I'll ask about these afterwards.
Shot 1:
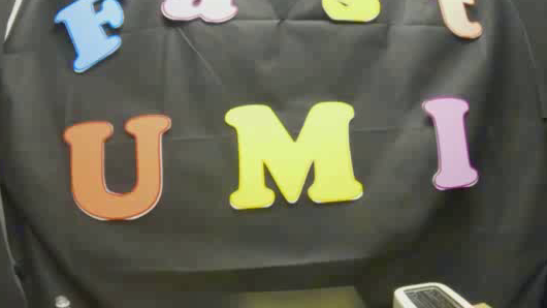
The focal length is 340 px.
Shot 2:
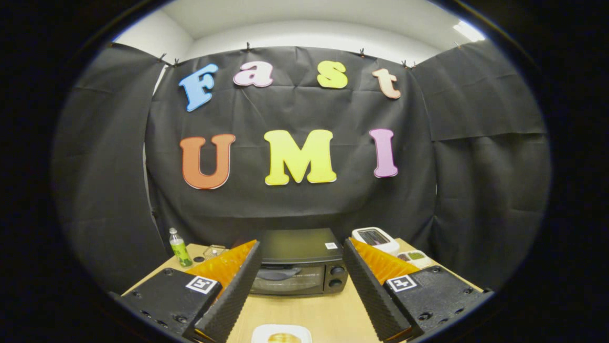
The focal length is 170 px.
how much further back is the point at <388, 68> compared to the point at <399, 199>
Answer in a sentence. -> My estimate is 0.131 m.
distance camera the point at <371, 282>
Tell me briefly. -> Close to 0.071 m.
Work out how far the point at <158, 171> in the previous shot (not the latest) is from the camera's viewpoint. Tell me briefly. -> 0.846 m.
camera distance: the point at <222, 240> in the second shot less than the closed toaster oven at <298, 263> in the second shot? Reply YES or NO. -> NO.
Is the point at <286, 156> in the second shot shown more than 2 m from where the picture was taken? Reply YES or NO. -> NO.
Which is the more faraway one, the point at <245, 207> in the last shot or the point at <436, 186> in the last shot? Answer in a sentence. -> That's the point at <436, 186> in the last shot.
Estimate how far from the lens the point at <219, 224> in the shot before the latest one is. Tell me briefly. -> Roughly 0.818 m from the viewpoint.
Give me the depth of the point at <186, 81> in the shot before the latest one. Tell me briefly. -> Estimated at 0.919 m.
